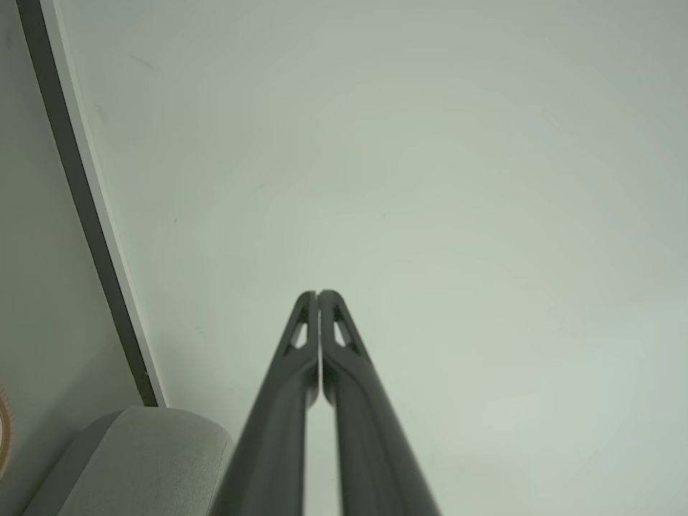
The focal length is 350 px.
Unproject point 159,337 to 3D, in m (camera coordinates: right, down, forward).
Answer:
(-0.458, 0.198, 0.819)

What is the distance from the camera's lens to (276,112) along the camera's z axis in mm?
608

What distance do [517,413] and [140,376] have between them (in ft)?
3.40

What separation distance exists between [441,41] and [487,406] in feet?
2.88

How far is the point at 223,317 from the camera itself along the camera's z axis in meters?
0.80

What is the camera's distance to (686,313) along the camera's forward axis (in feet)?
2.74

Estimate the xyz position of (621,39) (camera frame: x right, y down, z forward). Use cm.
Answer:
(44.4, -35.0, 58.8)

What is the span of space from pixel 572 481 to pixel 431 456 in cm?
49.4

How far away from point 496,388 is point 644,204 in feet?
1.75

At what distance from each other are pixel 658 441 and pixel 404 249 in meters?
1.04

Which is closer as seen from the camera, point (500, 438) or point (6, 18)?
point (6, 18)

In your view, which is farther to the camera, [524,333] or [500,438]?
[500,438]

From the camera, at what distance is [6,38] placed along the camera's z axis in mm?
487

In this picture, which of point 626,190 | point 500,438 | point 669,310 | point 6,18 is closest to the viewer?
point 6,18

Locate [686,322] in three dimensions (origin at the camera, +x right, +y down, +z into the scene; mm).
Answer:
(802, 153, 849)

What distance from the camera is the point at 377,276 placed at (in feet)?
2.51

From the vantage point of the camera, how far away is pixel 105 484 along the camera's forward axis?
51.0 centimetres

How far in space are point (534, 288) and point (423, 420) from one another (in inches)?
18.66

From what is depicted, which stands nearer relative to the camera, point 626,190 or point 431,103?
point 431,103

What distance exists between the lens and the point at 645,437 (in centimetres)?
103.9

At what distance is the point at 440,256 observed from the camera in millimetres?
752

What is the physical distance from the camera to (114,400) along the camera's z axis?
0.79 meters

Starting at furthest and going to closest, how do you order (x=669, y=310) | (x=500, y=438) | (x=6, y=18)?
(x=500, y=438), (x=669, y=310), (x=6, y=18)
